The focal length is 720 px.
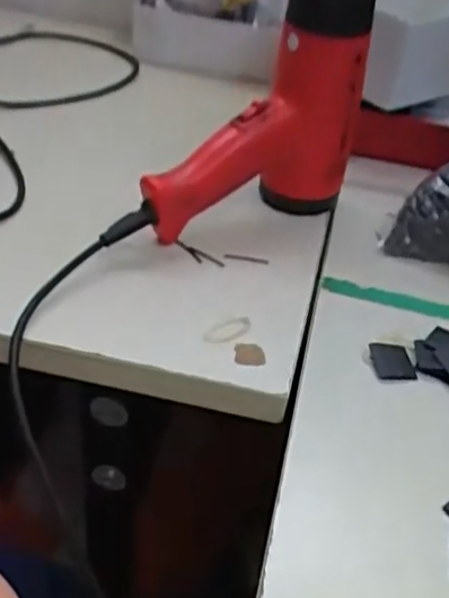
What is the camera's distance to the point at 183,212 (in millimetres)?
571

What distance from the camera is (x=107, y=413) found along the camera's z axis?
1.810 ft

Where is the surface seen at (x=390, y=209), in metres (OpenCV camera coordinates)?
(0.149, -0.079, 0.651)

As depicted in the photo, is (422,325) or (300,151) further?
(300,151)

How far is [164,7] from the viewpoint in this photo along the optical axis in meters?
0.837

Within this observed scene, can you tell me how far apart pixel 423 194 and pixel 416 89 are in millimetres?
149

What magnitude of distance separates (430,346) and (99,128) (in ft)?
1.501

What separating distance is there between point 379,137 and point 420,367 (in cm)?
27.2

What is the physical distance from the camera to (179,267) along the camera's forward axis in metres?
0.562

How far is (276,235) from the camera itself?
603 millimetres

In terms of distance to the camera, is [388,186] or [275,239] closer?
[275,239]

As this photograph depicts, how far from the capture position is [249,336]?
496mm

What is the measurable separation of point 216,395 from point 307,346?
0.075m

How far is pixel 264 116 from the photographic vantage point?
0.569 meters

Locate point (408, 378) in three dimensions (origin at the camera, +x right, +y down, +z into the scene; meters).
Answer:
(0.125, 0.054, 0.483)

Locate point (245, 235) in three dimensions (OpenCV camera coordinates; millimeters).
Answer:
(17, -51, 595)

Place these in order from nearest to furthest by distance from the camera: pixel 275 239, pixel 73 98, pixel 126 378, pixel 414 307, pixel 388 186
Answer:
pixel 126 378 < pixel 414 307 < pixel 275 239 < pixel 388 186 < pixel 73 98

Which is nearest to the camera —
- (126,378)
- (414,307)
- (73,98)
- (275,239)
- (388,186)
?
(126,378)

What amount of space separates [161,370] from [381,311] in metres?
0.177

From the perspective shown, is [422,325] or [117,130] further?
[117,130]

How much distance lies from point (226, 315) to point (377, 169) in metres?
0.265

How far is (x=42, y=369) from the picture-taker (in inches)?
19.00

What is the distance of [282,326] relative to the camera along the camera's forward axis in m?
0.503
